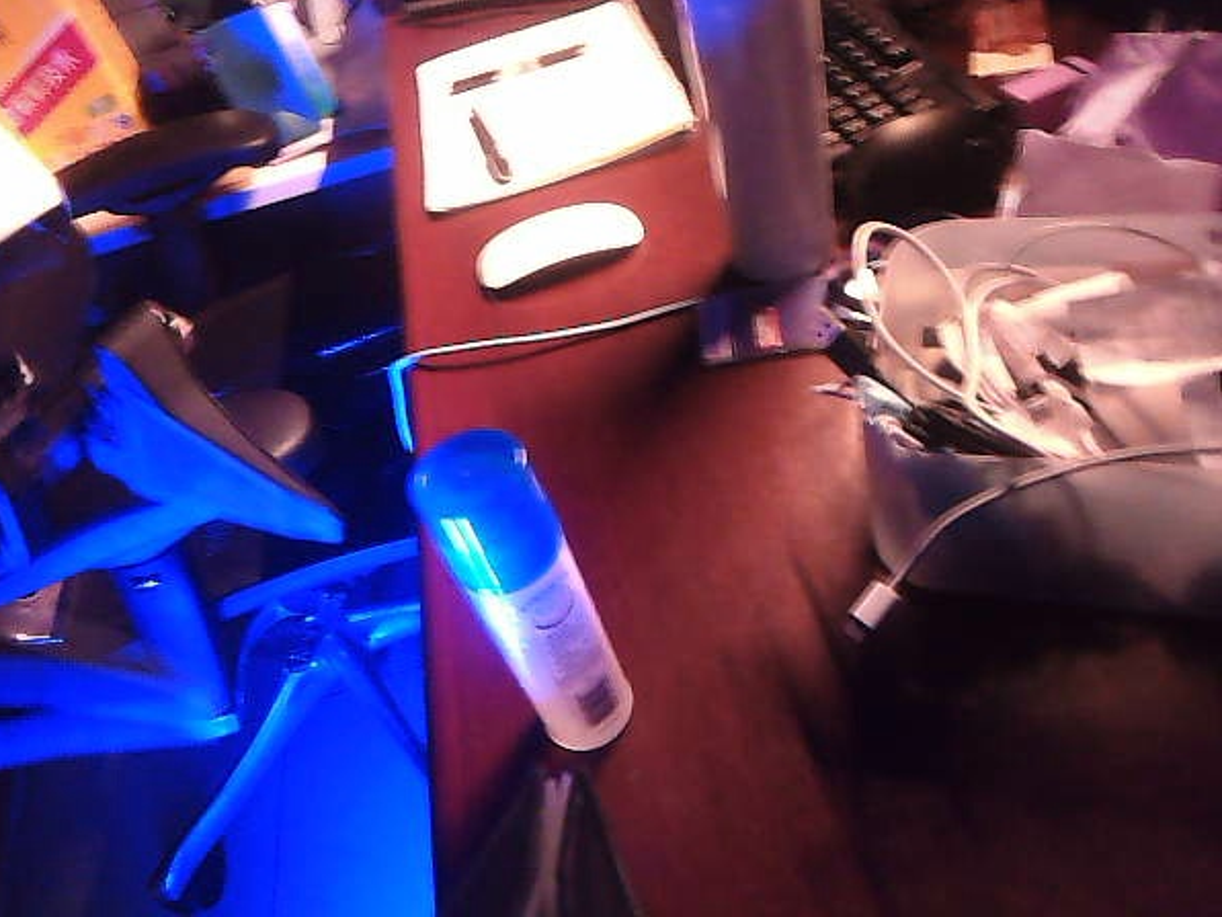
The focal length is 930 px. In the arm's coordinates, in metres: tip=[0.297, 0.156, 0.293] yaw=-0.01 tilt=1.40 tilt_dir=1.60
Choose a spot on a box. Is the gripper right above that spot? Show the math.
Box: at (1063, 444)
Spot straight below the gripper: below the image
Gap right in the image ≈ 0.127 m
Gap up in the image ≈ 0.209 m
Image right, in the arm's axes = (cos(yaw), sin(yaw)) = (cos(-0.01), sin(-0.01)) = (1.000, -0.010)
Image up, in the arm's axes = (-sin(yaw), cos(yaw)) = (0.010, 1.000)
Move = gap right · image right + gap up · image up = 0.127 · (1.000, -0.010) + 0.209 · (0.010, 1.000) = (0.129, 0.208) m
New position = tip + move = (0.297, 0.156) + (0.129, 0.208) = (0.426, 0.364) m
Distance to move = √(0.129² + 0.208²) = 0.245 m
Lined up (within 0.02 m)? 0.245 ≥ 0.02, so no
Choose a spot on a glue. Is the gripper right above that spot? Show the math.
Glue: at (523, 589)
Spot straight below the gripper: below the image
Gap right in the image ≈ -0.061 m
Gap up in the image ≈ 0.141 m
Image right, in the arm's axes = (cos(yaw), sin(yaw)) = (cos(-0.01), sin(-0.01)) = (1.000, -0.010)
Image up, in the arm's axes = (-sin(yaw), cos(yaw)) = (0.010, 1.000)
Move = gap right · image right + gap up · image up = -0.061 · (1.000, -0.010) + 0.141 · (0.010, 1.000) = (-0.060, 0.142) m
New position = tip + move = (0.297, 0.156) + (-0.060, 0.142) = (0.237, 0.298) m
Distance to move = √((-0.060)² + 0.142²) = 0.154 m
Lined up (within 0.02 m)? 0.154 ≥ 0.02, so no
